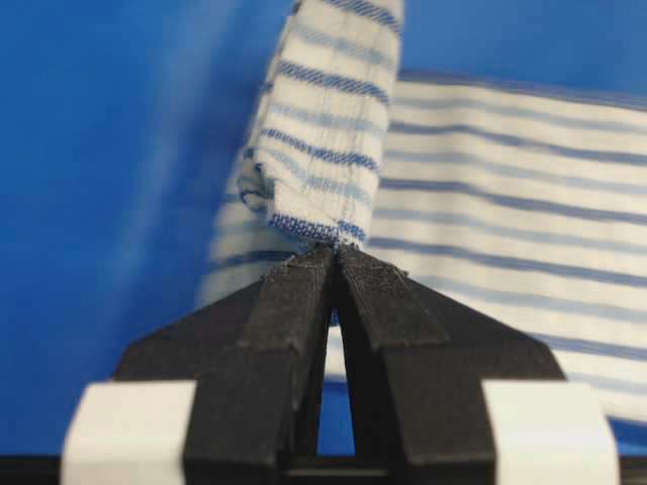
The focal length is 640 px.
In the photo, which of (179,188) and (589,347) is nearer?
(589,347)

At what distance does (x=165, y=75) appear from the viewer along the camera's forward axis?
0.30 metres

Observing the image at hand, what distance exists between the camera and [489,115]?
25.9cm

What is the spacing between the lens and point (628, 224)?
241mm

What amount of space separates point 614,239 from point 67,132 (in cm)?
23.5

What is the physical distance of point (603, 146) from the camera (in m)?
0.26

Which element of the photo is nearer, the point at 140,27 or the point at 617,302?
the point at 617,302

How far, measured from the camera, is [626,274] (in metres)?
0.23

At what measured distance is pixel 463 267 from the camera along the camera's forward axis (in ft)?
0.76

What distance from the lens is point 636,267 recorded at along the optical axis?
0.23 metres

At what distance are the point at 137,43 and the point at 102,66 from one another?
0.067 ft

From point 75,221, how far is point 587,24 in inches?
9.70

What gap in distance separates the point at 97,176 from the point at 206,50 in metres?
0.08

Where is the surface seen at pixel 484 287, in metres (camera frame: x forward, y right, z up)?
(0.230, 0.062, -0.018)

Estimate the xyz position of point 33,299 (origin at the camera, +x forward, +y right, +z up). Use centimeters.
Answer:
(25.6, -11.1, -2.4)

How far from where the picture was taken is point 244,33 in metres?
0.31

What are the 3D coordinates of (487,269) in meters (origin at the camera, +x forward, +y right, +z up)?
(0.233, 0.064, -0.011)

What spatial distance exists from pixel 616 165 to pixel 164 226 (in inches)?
7.21

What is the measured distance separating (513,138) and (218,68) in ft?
0.45

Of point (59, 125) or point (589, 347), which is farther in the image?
point (59, 125)

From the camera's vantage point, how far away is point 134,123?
0.29m
